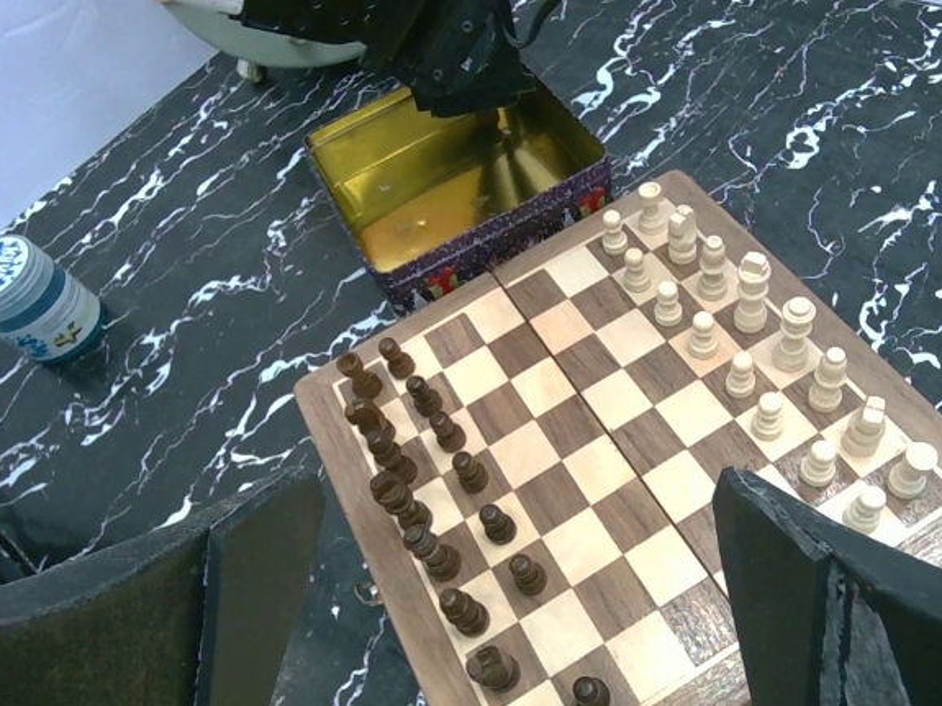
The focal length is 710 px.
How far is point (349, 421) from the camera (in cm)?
38.2
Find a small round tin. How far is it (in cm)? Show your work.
Pixel: (25, 298)
Edges: (3, 340), (55, 262)
Apparent span = √((55 - 3)² + (340 - 262)²) = 94 px
Real span ≈ 6.5 cm
Distance from the camera = focal length × real span / apparent span = 710 × 6.5 / 94 = 49.1 cm
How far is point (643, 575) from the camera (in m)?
0.34
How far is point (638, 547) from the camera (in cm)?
34.5
